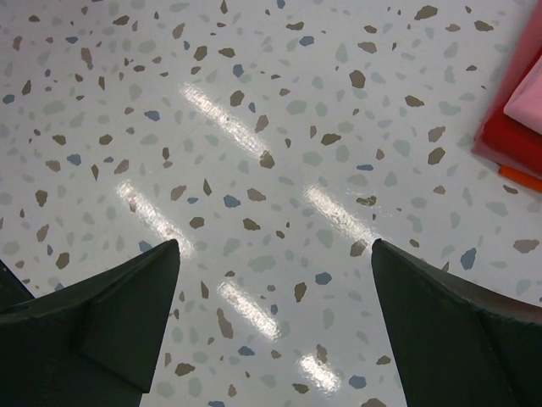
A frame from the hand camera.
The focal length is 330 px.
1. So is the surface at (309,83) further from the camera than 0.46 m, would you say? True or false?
false
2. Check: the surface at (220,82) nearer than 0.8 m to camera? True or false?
true
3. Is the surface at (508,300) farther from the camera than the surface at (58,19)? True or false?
false
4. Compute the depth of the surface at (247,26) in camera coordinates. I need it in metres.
0.370 m
